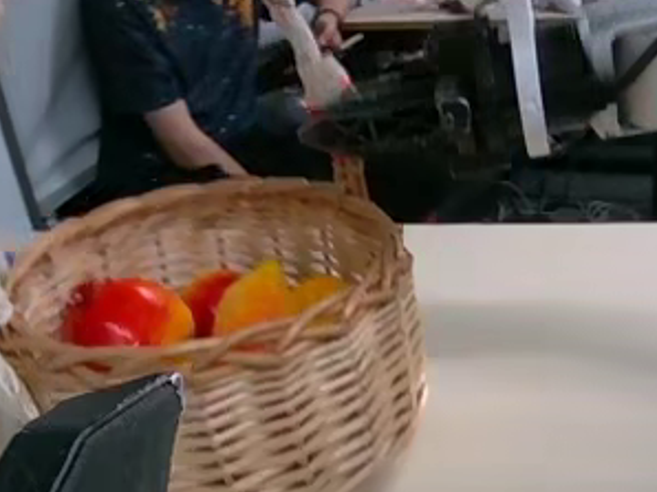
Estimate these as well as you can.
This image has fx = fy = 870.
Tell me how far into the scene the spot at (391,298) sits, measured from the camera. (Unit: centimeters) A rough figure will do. 37 cm.
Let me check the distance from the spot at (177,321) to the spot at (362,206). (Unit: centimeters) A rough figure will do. 11 cm.
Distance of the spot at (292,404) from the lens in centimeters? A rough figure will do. 34 cm.
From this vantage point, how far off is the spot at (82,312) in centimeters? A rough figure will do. 41 cm.
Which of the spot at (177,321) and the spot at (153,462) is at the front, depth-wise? The spot at (153,462).
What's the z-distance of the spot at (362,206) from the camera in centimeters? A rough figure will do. 44 cm.
